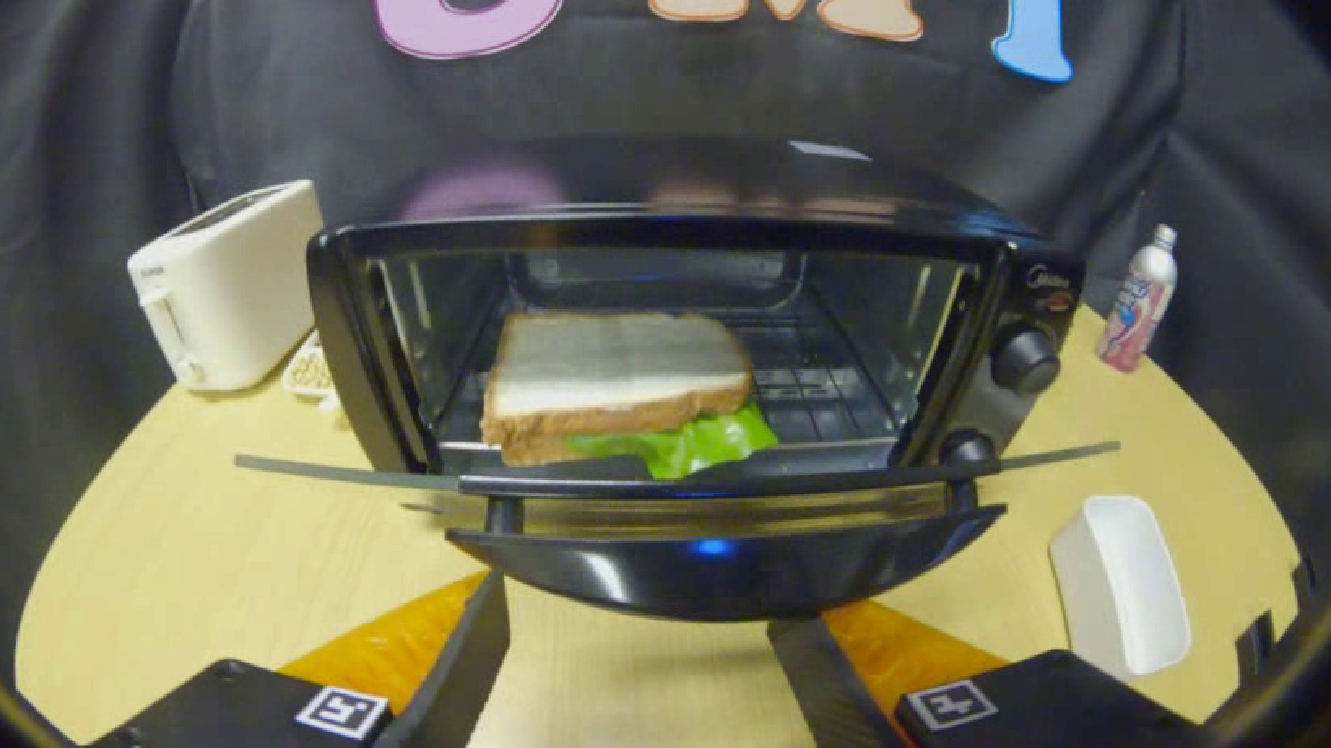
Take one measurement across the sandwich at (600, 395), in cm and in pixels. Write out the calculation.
Actual size ≈ 11.0 cm
Endpoints: (486, 395), (750, 395)
Size in pixels = 750 − 486 = 264 px
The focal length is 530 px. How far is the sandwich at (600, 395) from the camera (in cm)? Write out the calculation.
Distance = focal length × actual size / size in pixels = 530 × 11.0 / 264 = 22.1 cm
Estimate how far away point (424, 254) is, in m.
0.17
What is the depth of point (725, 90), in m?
0.56
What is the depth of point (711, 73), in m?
0.55
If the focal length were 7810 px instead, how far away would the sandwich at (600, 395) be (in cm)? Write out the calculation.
Distance = focal length × actual size / size in pixels = 7810 × 11.0 / 264 = 325.4 cm
